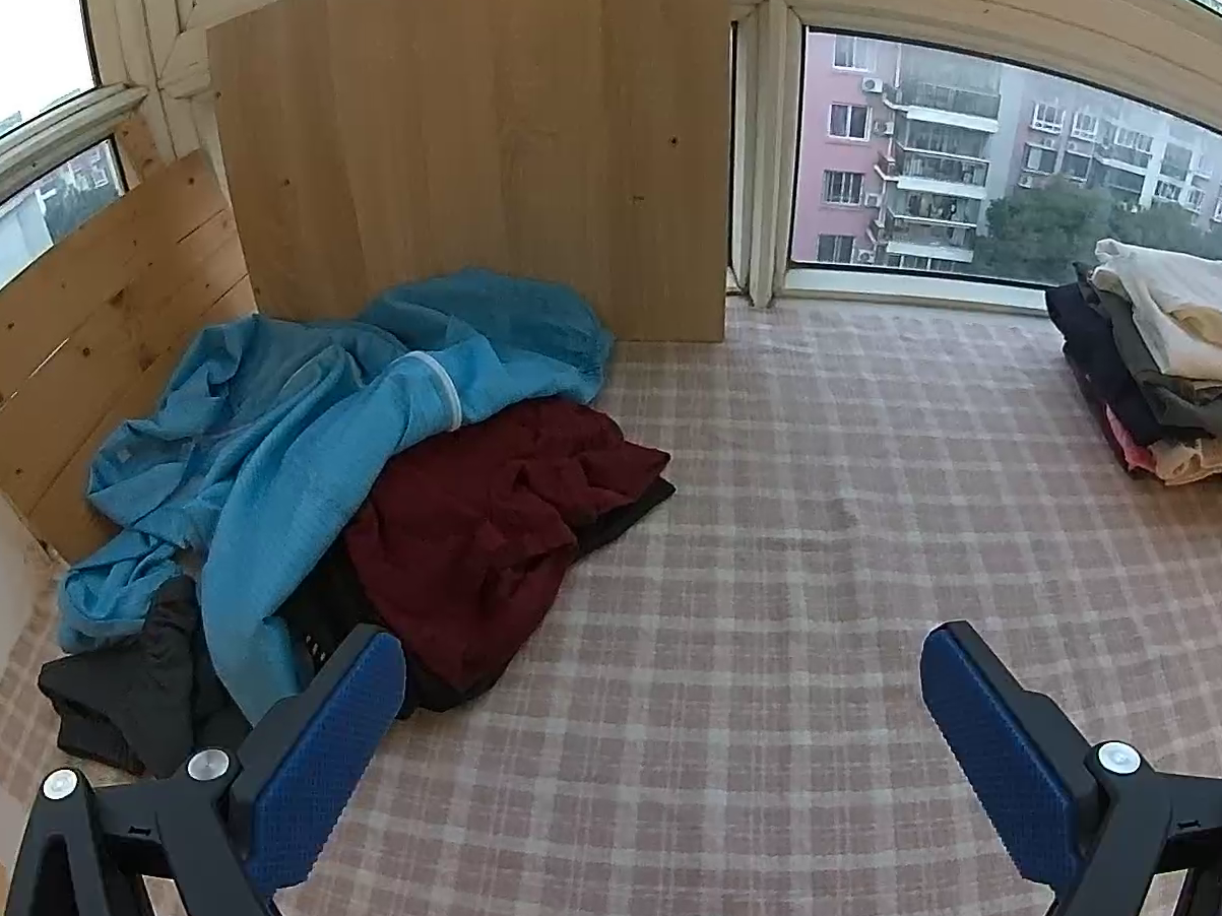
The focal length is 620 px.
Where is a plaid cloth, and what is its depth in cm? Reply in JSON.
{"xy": [703, 825], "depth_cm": 29.3}
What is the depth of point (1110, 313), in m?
0.49
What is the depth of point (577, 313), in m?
0.60
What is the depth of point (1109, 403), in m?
0.48
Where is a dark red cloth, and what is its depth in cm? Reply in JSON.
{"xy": [460, 545], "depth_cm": 36.1}
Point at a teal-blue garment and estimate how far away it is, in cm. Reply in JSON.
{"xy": [252, 476], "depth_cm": 39.9}
